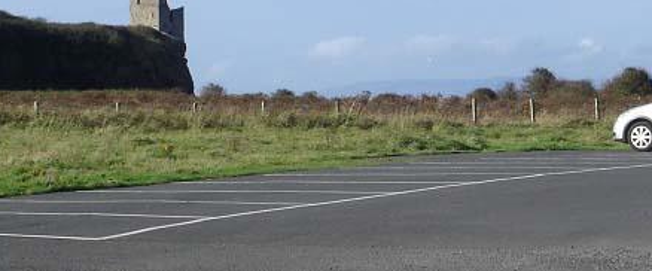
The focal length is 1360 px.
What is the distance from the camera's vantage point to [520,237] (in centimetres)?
1269

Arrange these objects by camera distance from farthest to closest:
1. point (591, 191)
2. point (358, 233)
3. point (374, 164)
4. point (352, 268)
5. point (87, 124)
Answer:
point (87, 124) > point (374, 164) > point (591, 191) > point (358, 233) > point (352, 268)

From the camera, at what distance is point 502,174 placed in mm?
21240

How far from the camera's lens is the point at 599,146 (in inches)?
1268

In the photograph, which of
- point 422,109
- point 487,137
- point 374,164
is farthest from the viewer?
point 422,109

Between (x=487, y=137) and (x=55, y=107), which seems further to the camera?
(x=55, y=107)

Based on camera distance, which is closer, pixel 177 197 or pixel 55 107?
pixel 177 197

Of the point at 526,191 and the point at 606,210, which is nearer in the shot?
the point at 606,210

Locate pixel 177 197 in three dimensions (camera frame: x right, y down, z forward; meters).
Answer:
(-1.97, 0.82, 18.42)

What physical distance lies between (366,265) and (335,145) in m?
21.4

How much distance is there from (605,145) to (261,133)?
36.2 ft

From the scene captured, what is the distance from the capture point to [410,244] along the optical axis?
1225 cm

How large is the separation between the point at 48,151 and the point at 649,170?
13.4 metres

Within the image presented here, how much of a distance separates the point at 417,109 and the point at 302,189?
37.5 metres

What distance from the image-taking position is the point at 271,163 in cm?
2653

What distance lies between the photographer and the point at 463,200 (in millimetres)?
16753

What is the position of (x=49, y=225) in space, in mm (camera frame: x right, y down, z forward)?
(-2969, 969, 15037)

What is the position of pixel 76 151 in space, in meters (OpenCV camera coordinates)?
(-5.28, 0.33, 29.56)

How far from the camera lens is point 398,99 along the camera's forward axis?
219ft

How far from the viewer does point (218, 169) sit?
79.8ft

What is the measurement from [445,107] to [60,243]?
45327mm

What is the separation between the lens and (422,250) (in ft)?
38.7

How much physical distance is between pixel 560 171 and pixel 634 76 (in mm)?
58205
